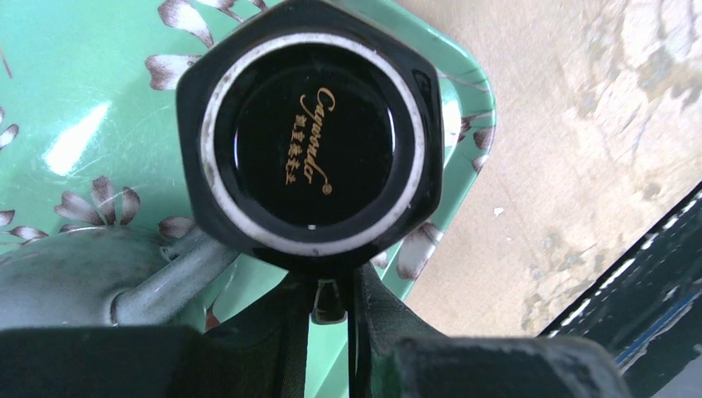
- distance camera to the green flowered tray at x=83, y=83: 16.5 cm.
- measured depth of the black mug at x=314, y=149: 7.9 cm.
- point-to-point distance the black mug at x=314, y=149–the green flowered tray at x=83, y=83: 15.4 cm.
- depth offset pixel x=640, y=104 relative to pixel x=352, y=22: 14.3 cm.
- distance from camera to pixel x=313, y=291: 11.1 cm.
